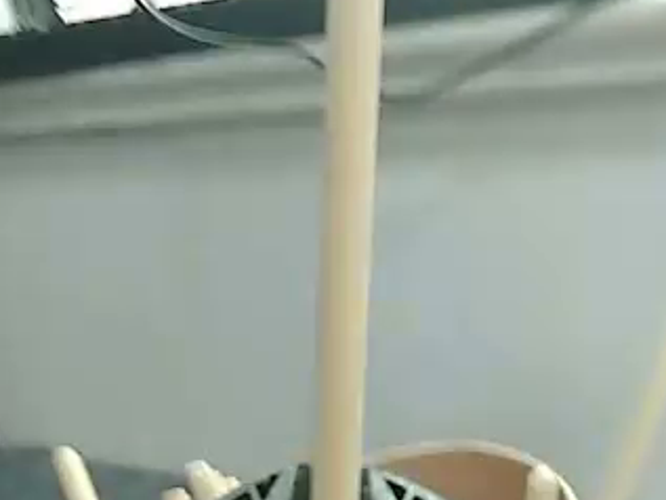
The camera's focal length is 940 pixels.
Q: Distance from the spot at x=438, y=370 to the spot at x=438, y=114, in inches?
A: They're about 5.8 in apart.
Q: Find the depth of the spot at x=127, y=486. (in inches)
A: Somewhere near 28.2 in.
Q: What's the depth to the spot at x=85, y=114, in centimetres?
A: That's 60.8 cm.
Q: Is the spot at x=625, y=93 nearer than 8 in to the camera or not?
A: No
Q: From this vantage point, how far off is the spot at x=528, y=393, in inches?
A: About 20.1 in.
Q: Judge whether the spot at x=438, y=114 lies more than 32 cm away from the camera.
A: Yes
